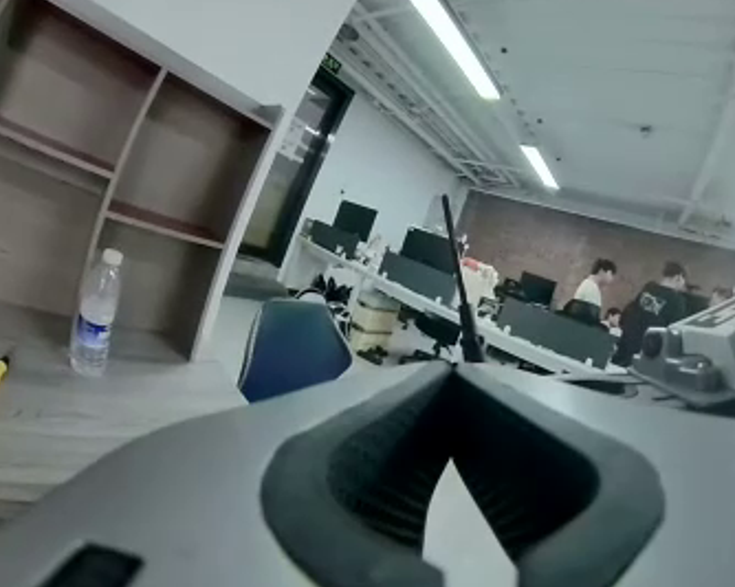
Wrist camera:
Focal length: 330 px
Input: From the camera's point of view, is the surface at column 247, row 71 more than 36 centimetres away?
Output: Yes
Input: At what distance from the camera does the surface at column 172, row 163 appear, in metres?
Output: 0.671 metres
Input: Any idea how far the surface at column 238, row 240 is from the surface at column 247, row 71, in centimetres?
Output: 41.4 centimetres
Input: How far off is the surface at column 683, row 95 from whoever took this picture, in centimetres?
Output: 142.5 centimetres
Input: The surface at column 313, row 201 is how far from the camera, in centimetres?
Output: 371.9 centimetres
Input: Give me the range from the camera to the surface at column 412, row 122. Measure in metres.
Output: 3.733 metres
